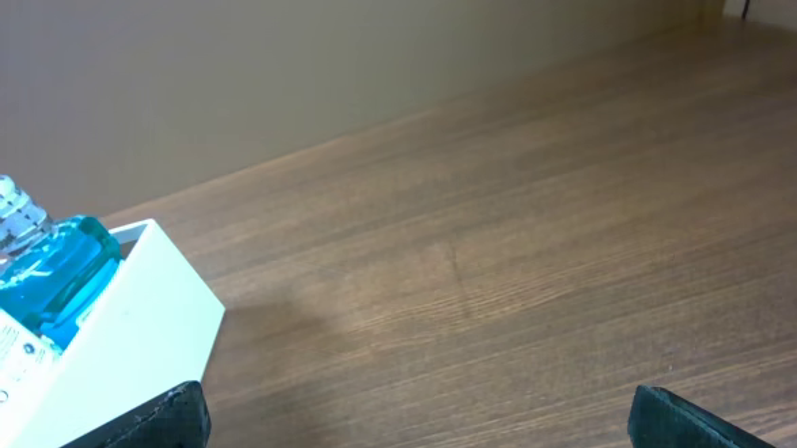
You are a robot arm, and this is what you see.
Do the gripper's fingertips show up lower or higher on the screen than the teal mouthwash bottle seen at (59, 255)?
lower

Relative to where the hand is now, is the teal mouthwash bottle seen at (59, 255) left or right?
left

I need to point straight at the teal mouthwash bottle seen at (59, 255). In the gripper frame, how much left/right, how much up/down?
215 millimetres to the left, 40 millimetres down

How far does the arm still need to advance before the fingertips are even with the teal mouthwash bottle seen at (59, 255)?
152 millimetres

